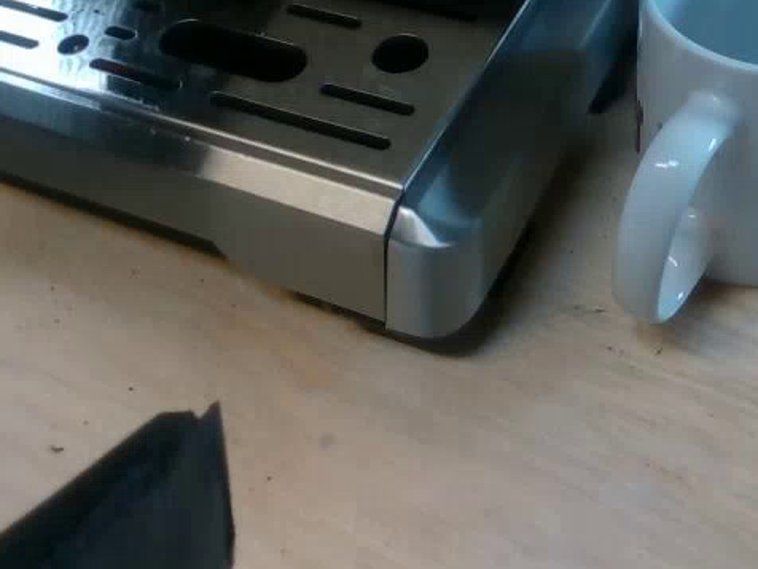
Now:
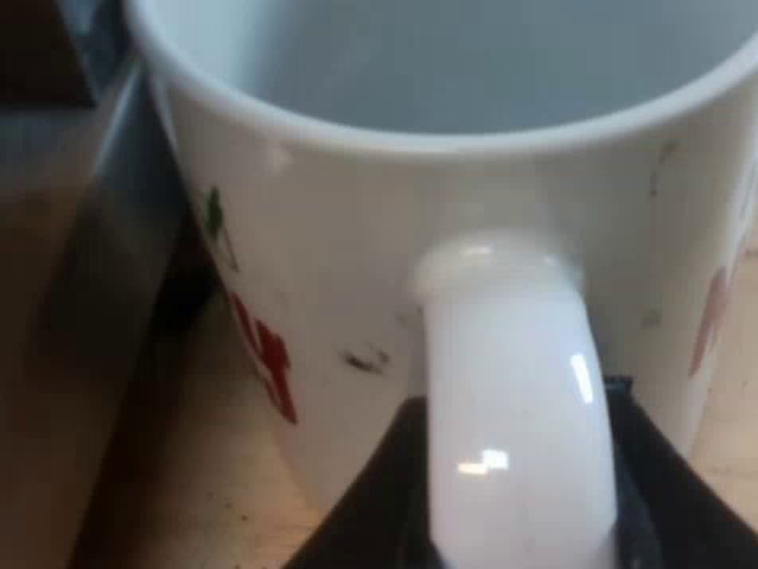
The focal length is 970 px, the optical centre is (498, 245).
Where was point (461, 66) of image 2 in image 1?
out of view
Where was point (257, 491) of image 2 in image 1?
[624, 188]
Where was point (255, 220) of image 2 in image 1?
[670, 52]
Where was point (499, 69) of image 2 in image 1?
out of view
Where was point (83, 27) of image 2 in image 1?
out of view
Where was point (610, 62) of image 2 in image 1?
out of view
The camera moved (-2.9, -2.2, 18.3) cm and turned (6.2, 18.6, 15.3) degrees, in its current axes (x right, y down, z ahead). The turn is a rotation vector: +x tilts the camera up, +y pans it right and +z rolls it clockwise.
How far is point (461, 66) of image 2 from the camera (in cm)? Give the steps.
Same point in image 1: out of view, so can't triangulate
Estimated depth: about 17.1 cm
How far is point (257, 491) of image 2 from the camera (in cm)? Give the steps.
Same point in image 1: (624, 188)
Lens distortion: small
With the camera's turn undone = (624, 188) rotated by (-6.2, -18.6, -15.3) degrees = (304, 304)
Parallax in y = 304 - 491 = -187 px
Pixels from centre = 304 - 245 = 59 px
Depth = (focal length * move down - pixels from centre * move ahead) / parallax = (970 * (-2.2) - 59 * 18.3) / (-187) = (-2134 - 1079.7) / (-187) = -3213.7 / (-187) = 17.2 cm
